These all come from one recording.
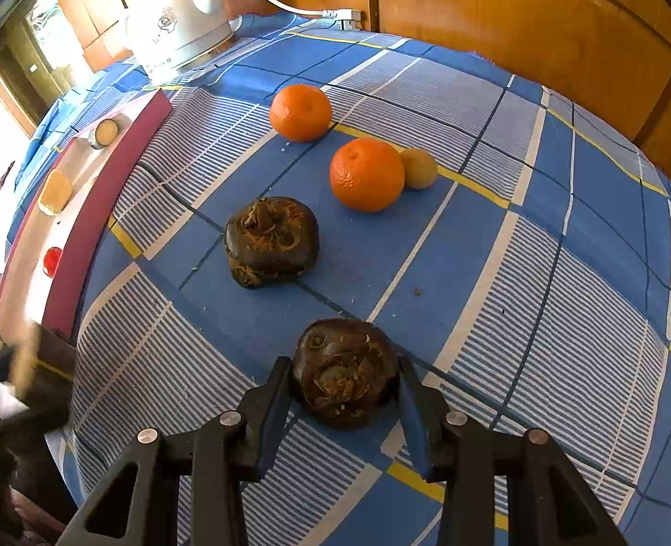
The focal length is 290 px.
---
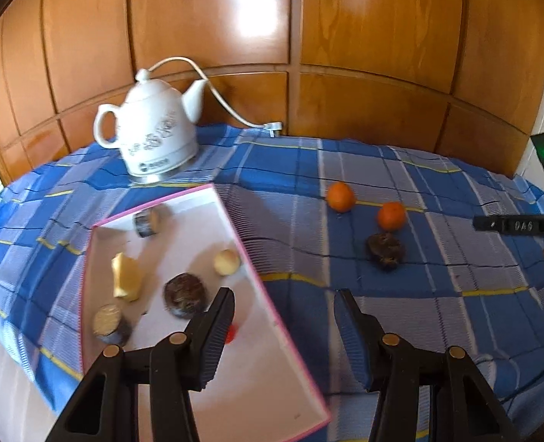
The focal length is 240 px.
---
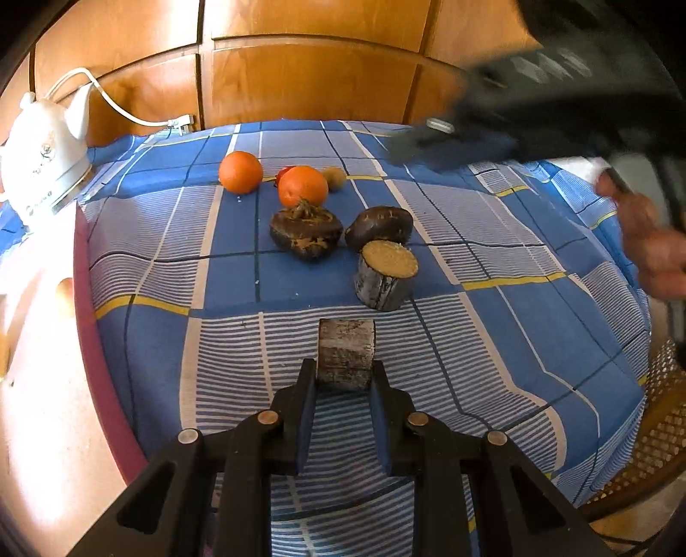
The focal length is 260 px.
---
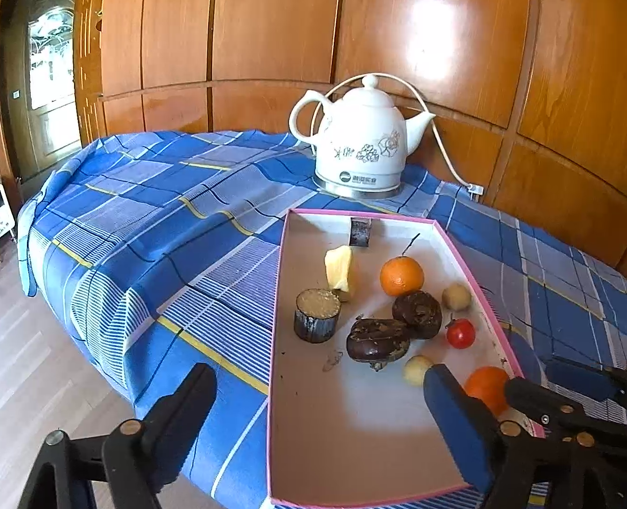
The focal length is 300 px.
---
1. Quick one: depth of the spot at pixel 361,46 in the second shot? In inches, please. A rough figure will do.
It's 14 inches away.
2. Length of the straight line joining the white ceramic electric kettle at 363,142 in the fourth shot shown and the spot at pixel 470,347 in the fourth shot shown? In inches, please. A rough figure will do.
Straight line: 12 inches.
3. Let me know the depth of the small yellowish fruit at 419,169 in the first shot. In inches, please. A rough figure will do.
Roughly 6 inches.
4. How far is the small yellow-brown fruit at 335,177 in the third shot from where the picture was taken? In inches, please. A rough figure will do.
9 inches, roughly.
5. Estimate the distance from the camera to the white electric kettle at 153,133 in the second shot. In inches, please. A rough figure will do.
13 inches or so.
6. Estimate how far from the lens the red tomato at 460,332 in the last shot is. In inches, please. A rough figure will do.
I'd say 9 inches.
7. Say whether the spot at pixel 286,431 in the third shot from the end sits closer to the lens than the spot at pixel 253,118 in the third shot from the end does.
Yes
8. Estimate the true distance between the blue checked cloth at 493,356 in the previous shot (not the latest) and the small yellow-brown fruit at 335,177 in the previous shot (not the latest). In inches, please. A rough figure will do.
8 inches or so.
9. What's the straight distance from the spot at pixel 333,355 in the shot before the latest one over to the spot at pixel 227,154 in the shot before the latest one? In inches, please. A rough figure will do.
Straight line: 11 inches.
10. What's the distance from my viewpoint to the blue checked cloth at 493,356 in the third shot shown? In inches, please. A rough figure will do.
I'd say 6 inches.
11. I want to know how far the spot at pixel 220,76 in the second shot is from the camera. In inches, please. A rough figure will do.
It's 17 inches away.
